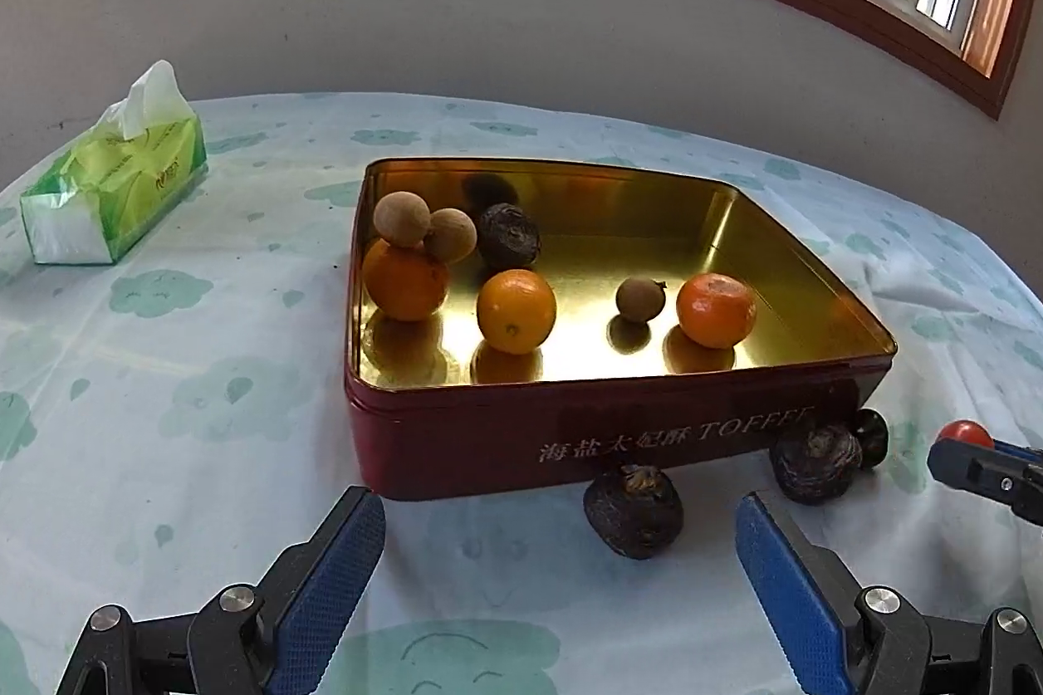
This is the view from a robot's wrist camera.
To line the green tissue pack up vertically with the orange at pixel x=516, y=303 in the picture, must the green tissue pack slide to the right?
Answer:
yes
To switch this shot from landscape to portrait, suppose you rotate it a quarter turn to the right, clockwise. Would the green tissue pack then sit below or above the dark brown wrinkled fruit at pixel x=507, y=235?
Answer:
above
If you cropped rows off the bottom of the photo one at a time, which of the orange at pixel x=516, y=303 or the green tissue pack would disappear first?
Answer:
the orange
